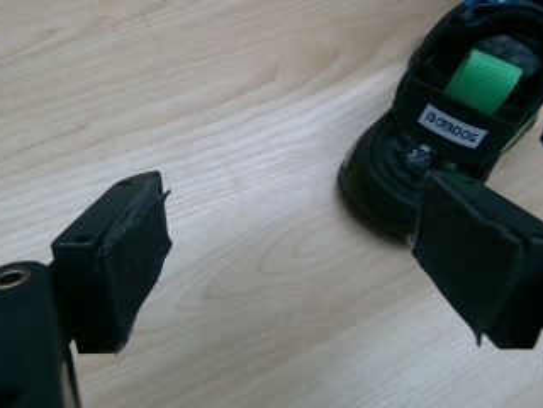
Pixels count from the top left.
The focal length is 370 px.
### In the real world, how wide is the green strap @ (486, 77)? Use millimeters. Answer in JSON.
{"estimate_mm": 20}

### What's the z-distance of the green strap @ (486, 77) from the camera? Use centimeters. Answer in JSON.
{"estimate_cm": 13.4}

